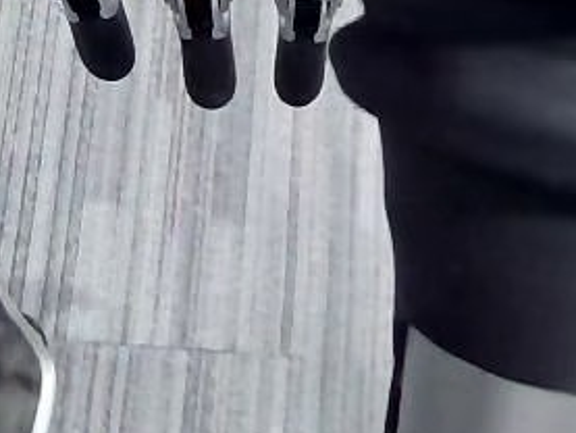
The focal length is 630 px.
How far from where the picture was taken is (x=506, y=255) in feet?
0.215

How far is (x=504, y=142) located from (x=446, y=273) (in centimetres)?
1.9

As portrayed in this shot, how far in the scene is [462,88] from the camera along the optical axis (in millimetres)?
59

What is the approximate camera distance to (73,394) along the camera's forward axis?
0.442 m

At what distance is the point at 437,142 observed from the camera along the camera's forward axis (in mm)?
62

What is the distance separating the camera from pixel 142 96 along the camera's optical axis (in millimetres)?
487

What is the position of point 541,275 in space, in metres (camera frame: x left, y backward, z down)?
(-0.027, -0.065, 0.006)

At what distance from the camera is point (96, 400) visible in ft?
1.472

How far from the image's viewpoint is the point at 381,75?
64mm

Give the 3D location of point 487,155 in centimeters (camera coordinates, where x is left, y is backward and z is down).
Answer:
(-1.9, -6.0, -0.6)

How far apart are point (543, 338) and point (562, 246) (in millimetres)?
12

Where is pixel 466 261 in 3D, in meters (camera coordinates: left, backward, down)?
(-0.020, -0.069, 0.005)

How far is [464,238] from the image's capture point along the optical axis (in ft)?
0.221

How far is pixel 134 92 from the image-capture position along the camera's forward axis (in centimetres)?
48.5
